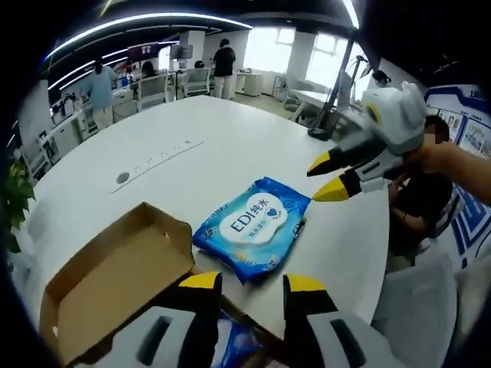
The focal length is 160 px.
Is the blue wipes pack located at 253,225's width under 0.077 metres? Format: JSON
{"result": false}
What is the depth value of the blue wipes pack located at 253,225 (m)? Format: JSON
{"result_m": 0.224}
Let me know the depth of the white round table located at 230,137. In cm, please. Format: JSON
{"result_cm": 48.0}
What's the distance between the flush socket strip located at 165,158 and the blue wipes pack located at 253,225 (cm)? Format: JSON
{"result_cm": 31.0}
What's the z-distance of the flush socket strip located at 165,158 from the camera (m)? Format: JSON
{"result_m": 0.371}
